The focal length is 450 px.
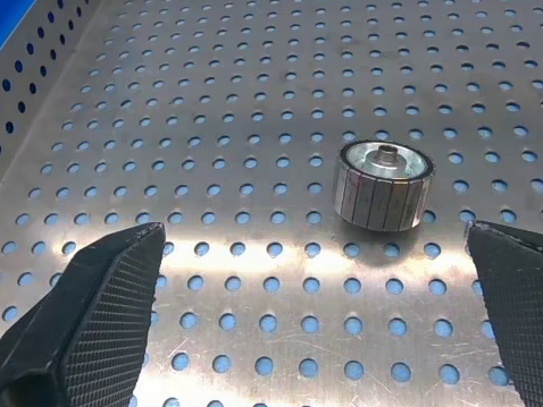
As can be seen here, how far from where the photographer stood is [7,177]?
233mm

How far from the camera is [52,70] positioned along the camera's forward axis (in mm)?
273

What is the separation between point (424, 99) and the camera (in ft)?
0.77

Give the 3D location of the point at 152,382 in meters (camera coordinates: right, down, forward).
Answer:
(-0.044, 0.066, 0.167)

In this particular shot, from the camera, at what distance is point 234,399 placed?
6.30 inches

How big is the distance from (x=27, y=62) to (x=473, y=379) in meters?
0.27

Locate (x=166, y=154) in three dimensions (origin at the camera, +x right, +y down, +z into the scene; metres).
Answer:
(-0.054, -0.025, 0.232)

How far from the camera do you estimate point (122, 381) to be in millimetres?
77

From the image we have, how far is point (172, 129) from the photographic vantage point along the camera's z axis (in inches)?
9.50

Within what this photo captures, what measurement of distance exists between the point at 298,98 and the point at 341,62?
0.04 meters

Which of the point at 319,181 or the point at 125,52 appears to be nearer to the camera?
the point at 319,181

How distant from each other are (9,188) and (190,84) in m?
0.11

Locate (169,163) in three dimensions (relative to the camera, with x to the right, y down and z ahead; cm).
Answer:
(-5.2, -2.0, 22.8)

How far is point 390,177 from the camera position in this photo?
16.5 cm

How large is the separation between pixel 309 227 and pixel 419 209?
0.05 metres

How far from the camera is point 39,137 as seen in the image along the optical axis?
249mm

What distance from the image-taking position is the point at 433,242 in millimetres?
185

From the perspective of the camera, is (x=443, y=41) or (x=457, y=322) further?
(x=443, y=41)

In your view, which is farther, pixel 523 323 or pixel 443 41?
pixel 443 41

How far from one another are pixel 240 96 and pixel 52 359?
210 mm

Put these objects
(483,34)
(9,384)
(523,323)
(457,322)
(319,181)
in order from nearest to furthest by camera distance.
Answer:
1. (9,384)
2. (523,323)
3. (457,322)
4. (319,181)
5. (483,34)

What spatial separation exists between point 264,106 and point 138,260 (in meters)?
0.17

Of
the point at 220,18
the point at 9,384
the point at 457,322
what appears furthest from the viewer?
the point at 220,18
